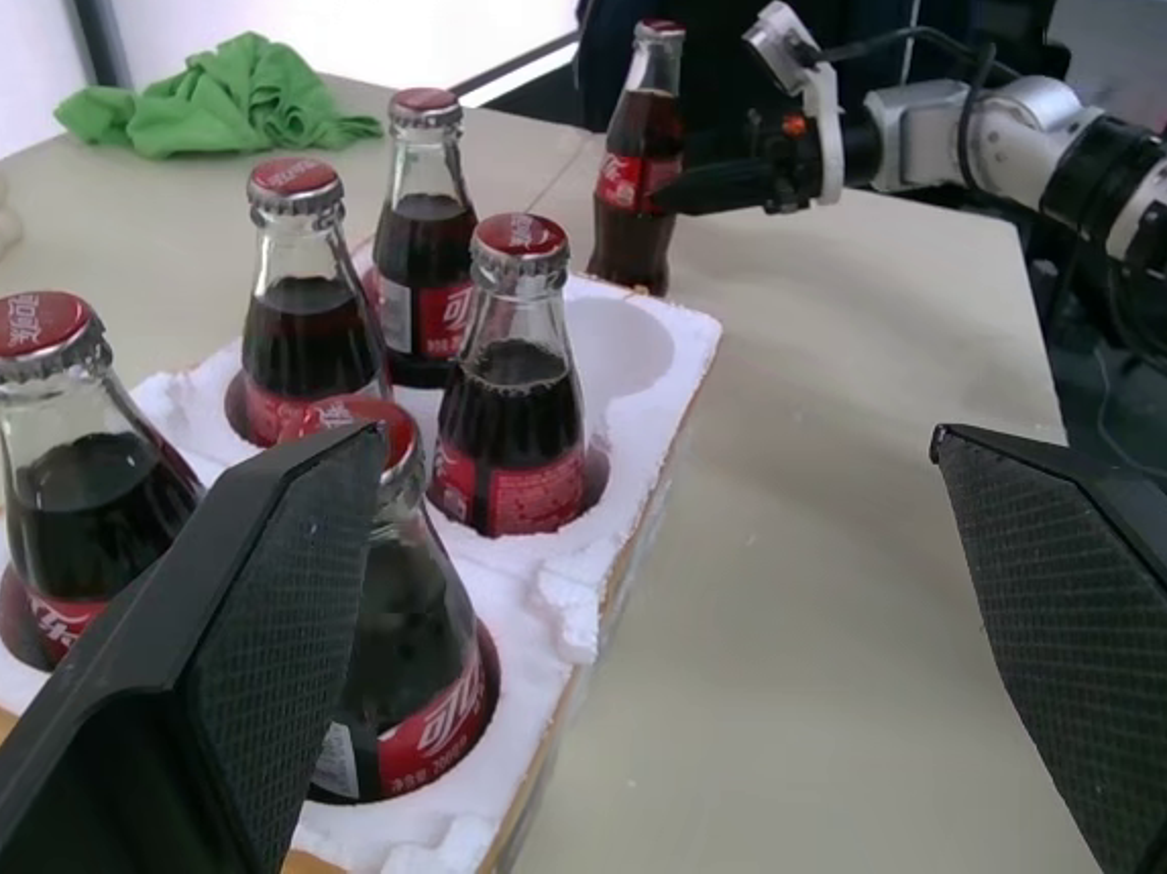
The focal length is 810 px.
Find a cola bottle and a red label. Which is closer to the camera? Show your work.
Cola bottle: at (644, 135), depth ≈ 46.2 cm
Red label: at (428, 742), depth ≈ 19.9 cm
Depths: 19.9 < 46.2
Closer: red label
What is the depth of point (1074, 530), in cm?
7.5
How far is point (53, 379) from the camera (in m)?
0.183
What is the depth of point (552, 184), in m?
0.691
